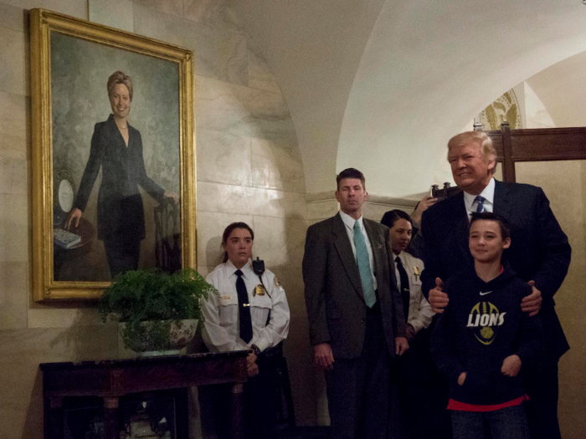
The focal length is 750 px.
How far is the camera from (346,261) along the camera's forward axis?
4.76 metres

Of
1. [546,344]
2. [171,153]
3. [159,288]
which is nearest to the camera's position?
[546,344]

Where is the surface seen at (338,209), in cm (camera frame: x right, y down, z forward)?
(37, -8, 611)

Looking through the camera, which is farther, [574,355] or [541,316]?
[574,355]

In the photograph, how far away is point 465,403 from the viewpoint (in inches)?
129

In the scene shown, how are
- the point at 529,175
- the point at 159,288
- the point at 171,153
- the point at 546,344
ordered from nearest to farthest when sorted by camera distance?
the point at 546,344 < the point at 159,288 < the point at 171,153 < the point at 529,175

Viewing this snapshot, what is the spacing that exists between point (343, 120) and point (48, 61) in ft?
7.82

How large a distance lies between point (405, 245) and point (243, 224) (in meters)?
1.22

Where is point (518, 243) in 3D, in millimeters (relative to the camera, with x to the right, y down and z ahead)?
(1038, 112, 3465)

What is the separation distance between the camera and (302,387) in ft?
19.2

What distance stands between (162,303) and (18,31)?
186 centimetres

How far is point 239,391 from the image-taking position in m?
4.38

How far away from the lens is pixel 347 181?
4875mm

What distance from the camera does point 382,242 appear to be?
4.92 m

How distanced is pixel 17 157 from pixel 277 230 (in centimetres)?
217

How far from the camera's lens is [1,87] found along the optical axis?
4410 mm

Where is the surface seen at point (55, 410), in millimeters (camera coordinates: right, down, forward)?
(-1311, 1059, 4160)

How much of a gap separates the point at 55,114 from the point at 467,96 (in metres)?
3.71

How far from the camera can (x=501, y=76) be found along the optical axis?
21.9ft

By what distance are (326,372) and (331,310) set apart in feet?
1.28

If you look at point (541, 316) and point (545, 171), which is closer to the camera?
point (541, 316)

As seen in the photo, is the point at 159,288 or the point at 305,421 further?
the point at 305,421

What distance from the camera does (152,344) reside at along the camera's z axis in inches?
169
